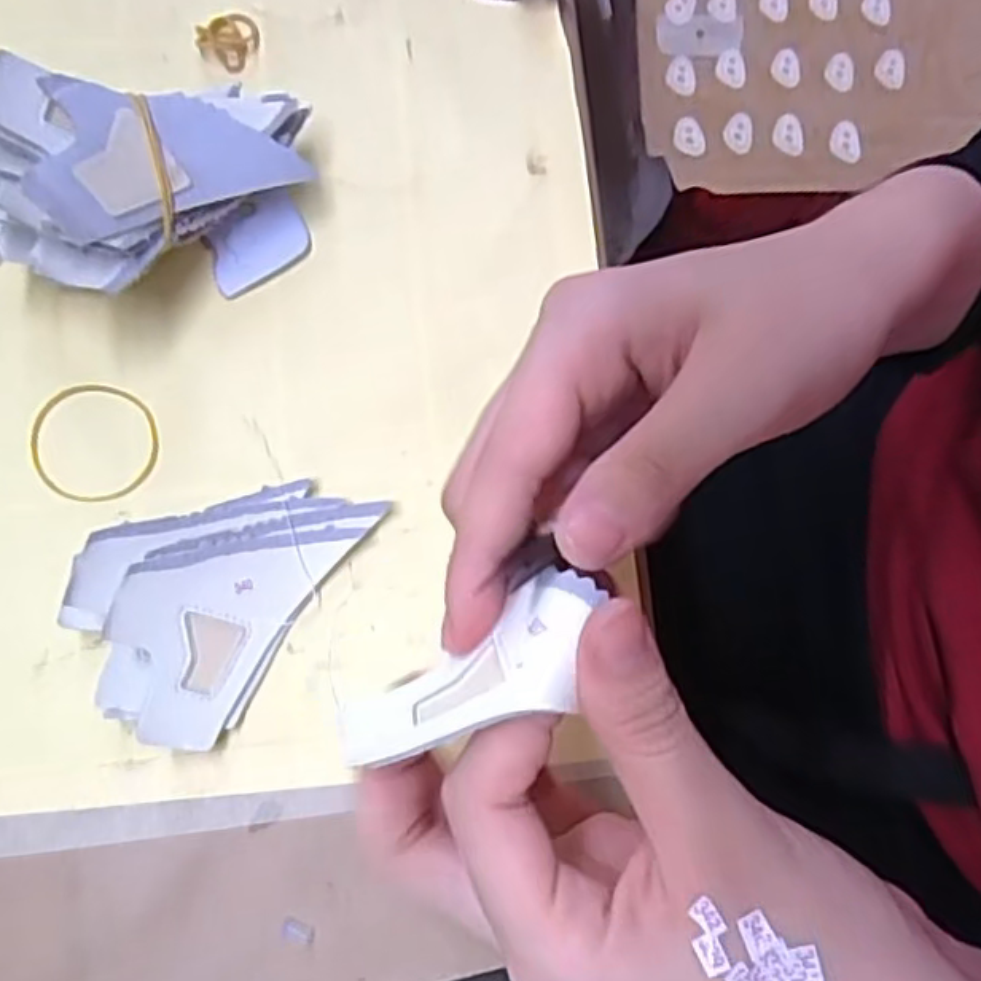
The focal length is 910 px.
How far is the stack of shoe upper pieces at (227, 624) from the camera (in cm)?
28.0
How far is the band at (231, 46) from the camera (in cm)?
32.1
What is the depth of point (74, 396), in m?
0.293
